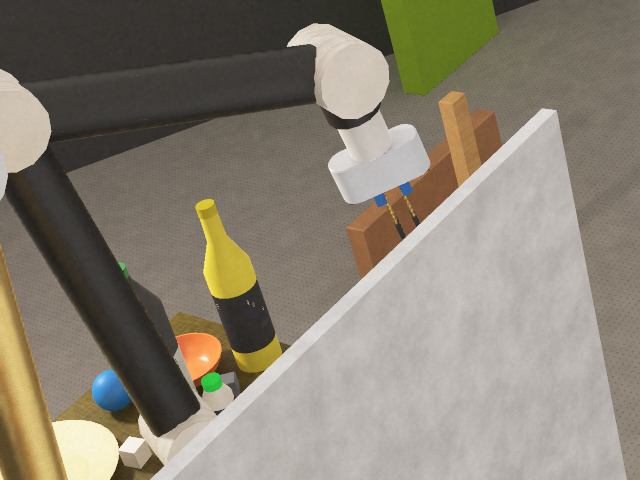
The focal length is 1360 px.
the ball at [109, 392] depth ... 2.17 meters
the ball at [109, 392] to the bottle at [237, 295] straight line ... 0.26 meters
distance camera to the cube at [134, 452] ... 2.05 meters
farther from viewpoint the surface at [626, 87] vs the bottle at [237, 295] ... the surface at [626, 87]
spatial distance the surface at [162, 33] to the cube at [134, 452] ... 2.69 meters
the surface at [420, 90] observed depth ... 4.46 meters
